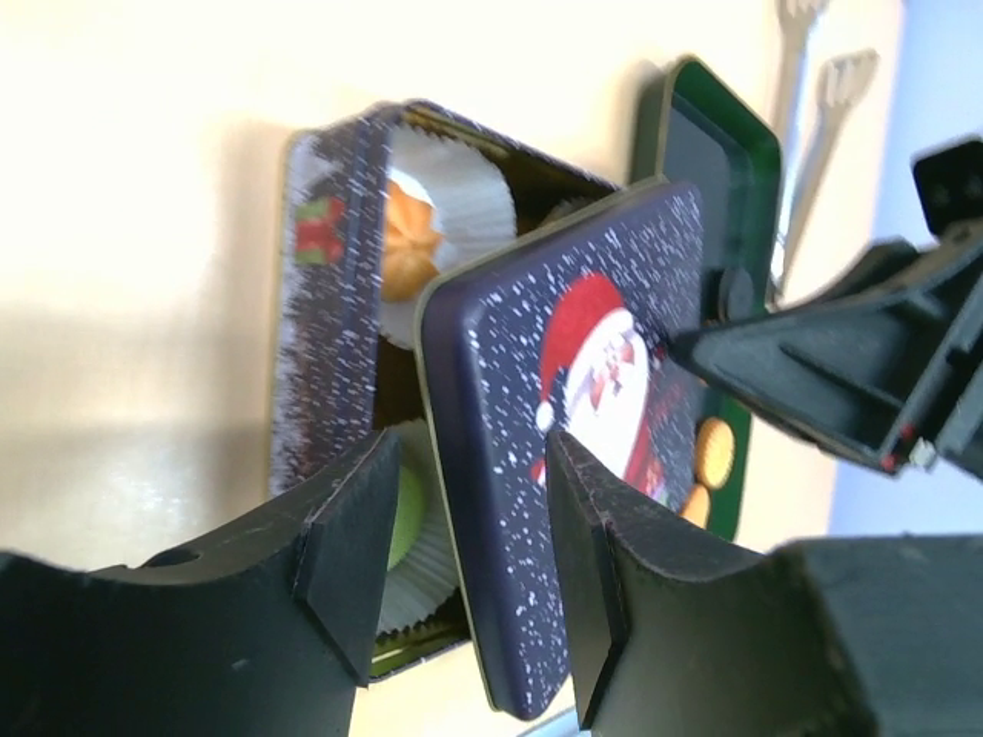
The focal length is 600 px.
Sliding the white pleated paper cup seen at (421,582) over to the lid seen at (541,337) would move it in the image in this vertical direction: up.
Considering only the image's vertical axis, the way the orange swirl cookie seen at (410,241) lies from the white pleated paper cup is up.
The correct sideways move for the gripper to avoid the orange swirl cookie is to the right.
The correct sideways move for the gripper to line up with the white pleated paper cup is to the left.
